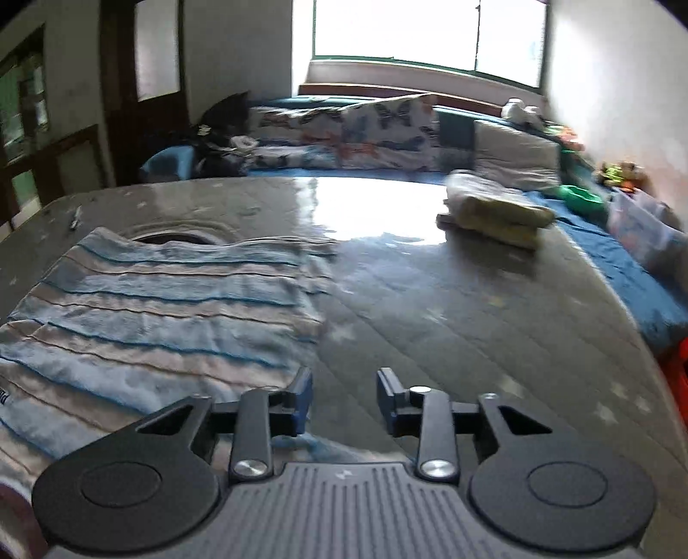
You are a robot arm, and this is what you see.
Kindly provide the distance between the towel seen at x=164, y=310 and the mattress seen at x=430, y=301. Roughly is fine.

I'd say 26 cm.

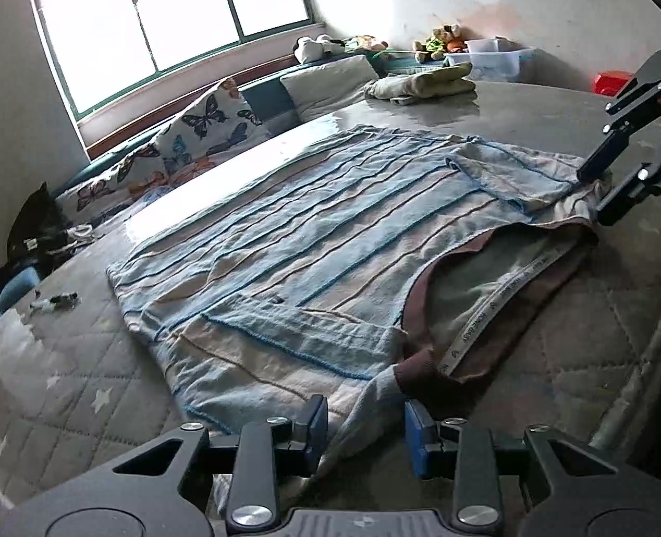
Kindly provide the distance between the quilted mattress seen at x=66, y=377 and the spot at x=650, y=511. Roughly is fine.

I'd say 40 cm.

